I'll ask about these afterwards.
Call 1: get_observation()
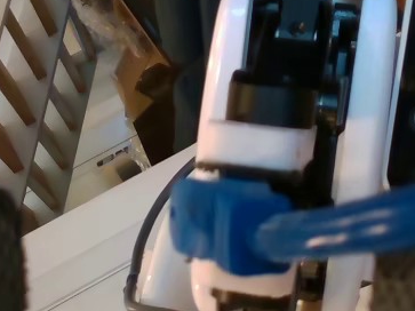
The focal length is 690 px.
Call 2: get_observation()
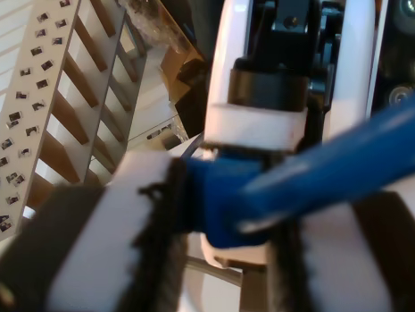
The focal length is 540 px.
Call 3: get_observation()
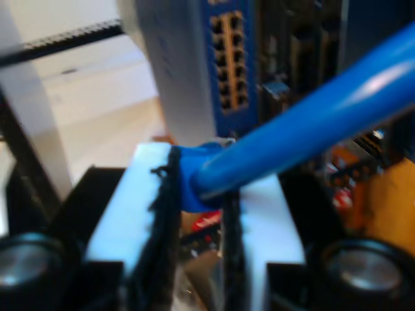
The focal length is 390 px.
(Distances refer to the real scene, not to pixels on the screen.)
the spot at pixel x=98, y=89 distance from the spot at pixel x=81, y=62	0.6 feet
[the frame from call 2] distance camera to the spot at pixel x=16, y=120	10.5 feet
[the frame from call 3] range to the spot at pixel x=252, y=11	1.0 feet
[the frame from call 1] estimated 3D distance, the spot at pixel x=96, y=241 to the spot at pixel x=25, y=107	9.3 feet
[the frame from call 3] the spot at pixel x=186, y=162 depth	0.3 feet
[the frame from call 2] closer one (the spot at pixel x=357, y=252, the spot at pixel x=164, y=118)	The spot at pixel x=357, y=252
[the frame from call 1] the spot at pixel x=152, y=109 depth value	13.4 feet
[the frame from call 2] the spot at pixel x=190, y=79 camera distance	13.0 feet
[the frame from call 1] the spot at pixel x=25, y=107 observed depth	13.8 feet
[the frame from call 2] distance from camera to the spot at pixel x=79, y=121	13.5 feet
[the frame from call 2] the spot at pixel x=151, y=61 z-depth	17.3 feet
